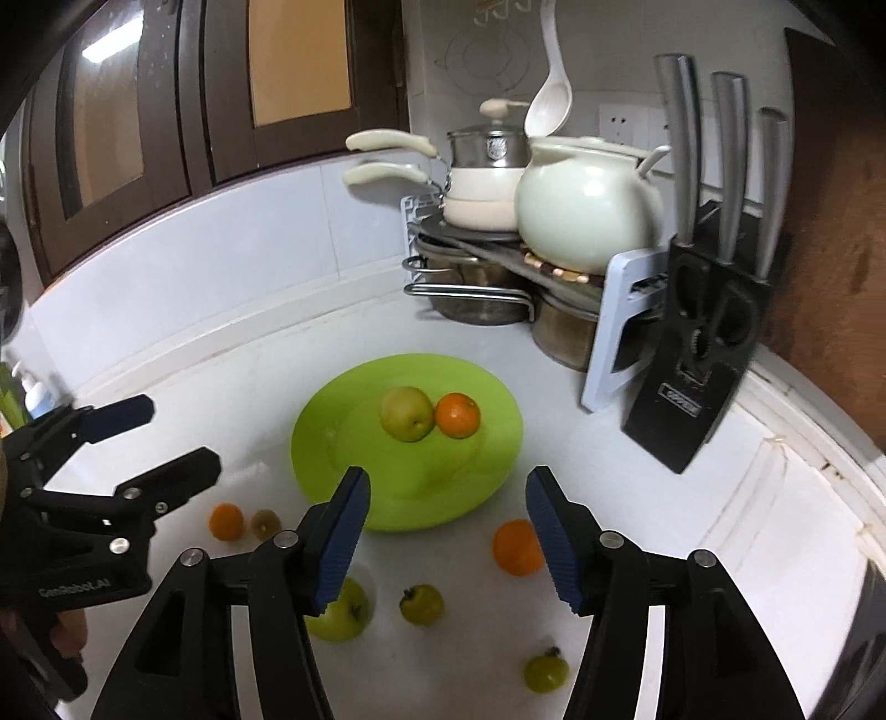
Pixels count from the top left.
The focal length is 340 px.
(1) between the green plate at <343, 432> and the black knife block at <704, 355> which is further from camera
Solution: the green plate
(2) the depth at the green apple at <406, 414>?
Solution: 0.294 m
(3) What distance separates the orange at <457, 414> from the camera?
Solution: 0.297 m
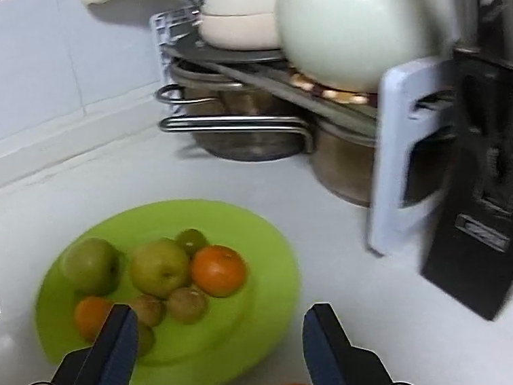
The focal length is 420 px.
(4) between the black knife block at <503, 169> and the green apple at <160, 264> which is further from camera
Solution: the green apple
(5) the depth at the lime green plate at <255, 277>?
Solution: 0.336 m
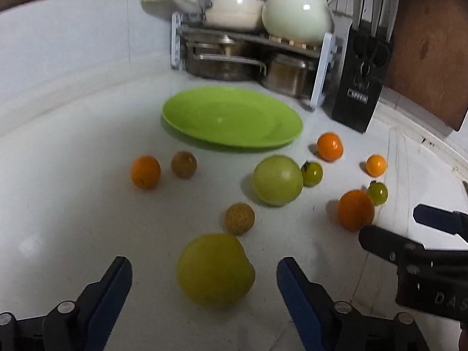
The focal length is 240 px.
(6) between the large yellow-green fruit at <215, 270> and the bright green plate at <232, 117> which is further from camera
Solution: the bright green plate
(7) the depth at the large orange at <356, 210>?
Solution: 0.193 m
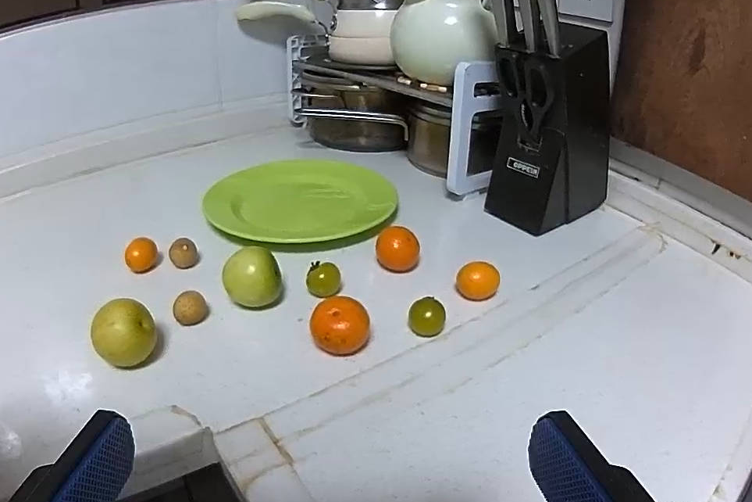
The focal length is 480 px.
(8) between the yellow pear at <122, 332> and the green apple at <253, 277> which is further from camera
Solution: the green apple
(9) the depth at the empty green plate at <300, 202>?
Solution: 0.562 m
